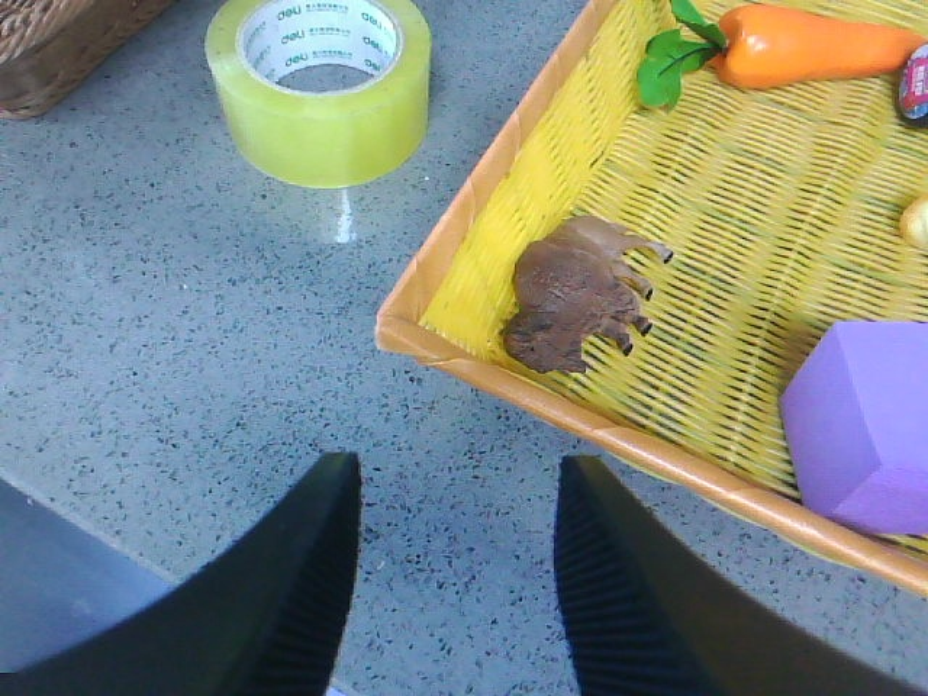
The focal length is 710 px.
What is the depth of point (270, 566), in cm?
7.9
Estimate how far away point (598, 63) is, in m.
0.337
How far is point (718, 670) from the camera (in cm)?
6.1
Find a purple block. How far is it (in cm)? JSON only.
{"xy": [864, 419], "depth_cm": 24.3}
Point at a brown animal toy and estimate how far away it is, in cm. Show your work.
Pixel: (580, 290)
Edges: (513, 278), (650, 320)
Apparent size = √((650 − 513)² + (320 − 278)²) = 143 px
Physical size ≈ 5.9 cm
Distance = focal length × physical size / apparent size = 710 × 5.9 / 143 = 29.3 cm
